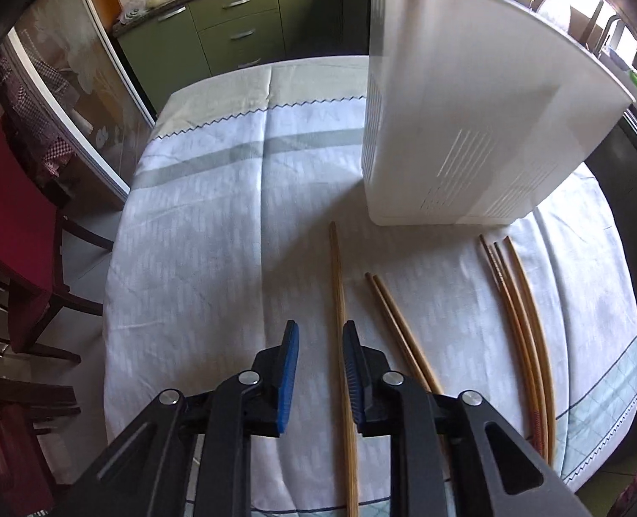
Range to the spot at (131, 192)?
a) 0.317 metres
b) 0.210 metres
b
From the camera, how far is the spot at (275, 188)?
a) 0.080 metres
b) 0.317 metres
c) 0.200 metres
d) 0.127 metres
c
How much distance separates the camera from the spot at (450, 186)?
a) 0.132 metres
b) 0.257 metres
a
Given the spot at (327, 239) and the spot at (282, 68), return the one farther from the camera.
a) the spot at (282, 68)
b) the spot at (327, 239)
a
distance camera the spot at (531, 291)
a) 0.155 metres
b) 0.081 metres
a
What is the distance between the spot at (282, 68) and the spot at (131, 192), measured point to point?
a) 0.128 metres
b) 0.245 metres
b
The spot at (100, 292) is how far from the camera?
a) 0.592 metres
b) 0.938 metres
b
